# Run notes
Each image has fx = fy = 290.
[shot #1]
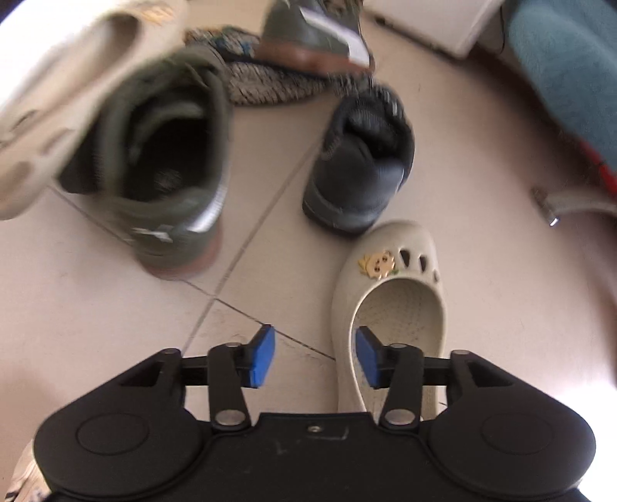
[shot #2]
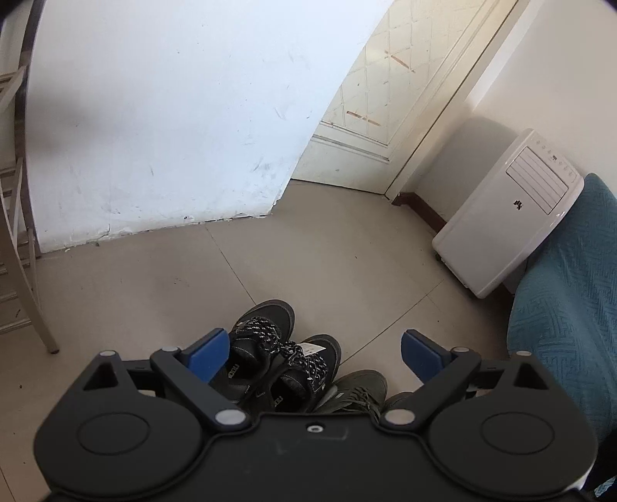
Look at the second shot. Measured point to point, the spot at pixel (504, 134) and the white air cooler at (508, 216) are fifty-one centimetres apart.
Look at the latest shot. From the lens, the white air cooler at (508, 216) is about ninety-four centimetres away.
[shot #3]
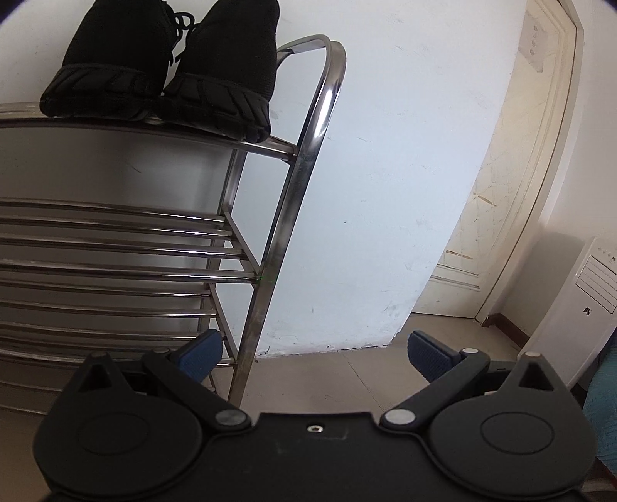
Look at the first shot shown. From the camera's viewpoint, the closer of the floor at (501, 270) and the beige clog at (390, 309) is the beige clog.
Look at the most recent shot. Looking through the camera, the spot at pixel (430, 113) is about fifty-six centimetres away.
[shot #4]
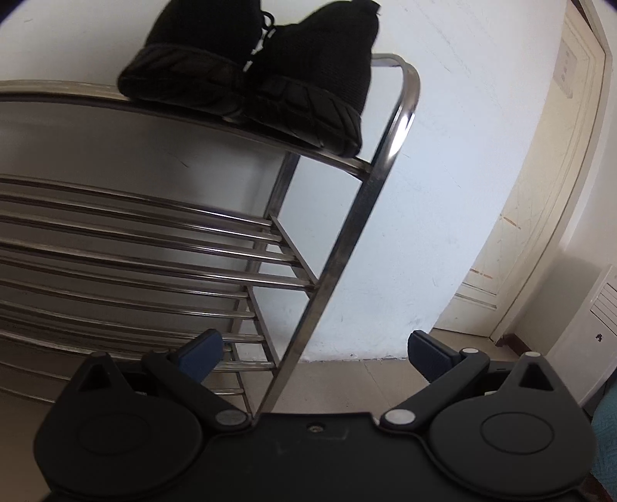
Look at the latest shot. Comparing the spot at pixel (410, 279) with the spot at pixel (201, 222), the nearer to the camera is the spot at pixel (201, 222).
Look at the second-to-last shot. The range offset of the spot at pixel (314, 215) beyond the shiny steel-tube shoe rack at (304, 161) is thirty-three centimetres.
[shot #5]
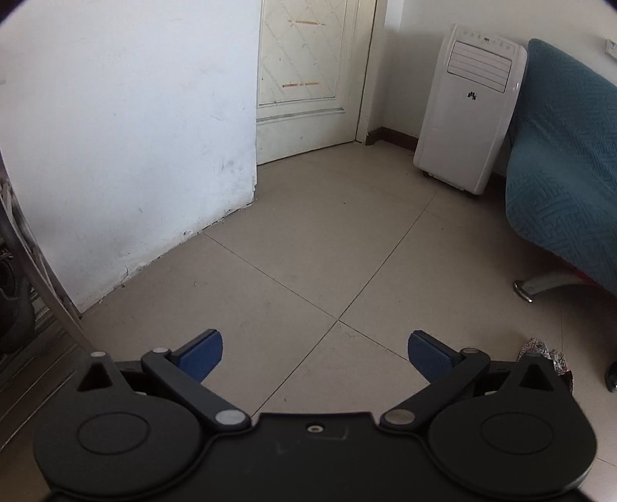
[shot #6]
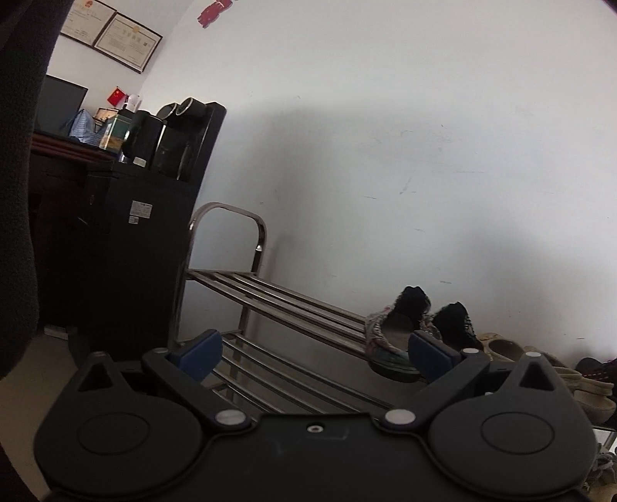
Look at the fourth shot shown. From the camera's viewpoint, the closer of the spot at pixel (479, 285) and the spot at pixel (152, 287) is the spot at pixel (152, 287).
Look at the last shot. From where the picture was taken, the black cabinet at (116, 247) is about sixty-seven centimetres away.
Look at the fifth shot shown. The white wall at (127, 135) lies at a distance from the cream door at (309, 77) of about eighty-one centimetres.
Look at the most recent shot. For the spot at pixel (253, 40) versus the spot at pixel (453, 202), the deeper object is the spot at pixel (253, 40).
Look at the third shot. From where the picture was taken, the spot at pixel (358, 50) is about forty-two centimetres away.
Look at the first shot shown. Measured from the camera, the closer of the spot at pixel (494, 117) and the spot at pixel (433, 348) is the spot at pixel (433, 348).
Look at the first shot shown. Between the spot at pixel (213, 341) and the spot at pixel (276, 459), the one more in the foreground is the spot at pixel (276, 459).
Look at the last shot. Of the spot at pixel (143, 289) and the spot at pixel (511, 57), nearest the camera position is the spot at pixel (511, 57).
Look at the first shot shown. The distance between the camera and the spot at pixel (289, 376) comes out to twenty centimetres.
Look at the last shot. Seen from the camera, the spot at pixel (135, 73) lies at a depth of one hundred twenty-six centimetres.
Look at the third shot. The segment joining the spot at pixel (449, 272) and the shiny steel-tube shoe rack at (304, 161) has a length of one hundred seventeen centimetres.
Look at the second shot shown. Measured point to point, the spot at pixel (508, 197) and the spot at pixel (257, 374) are one hundred eight centimetres apart.
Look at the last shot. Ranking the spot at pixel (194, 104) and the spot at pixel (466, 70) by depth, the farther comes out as the spot at pixel (194, 104).
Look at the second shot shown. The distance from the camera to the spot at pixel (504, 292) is one hundred twenty-seven centimetres.
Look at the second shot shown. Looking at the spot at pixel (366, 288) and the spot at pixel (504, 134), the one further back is the spot at pixel (504, 134).
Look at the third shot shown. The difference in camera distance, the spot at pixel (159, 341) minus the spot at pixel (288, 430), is forty-eight centimetres.
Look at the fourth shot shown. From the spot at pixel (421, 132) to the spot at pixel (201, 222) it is forty-five centimetres.
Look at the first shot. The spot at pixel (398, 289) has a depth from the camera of twenty-three centimetres.
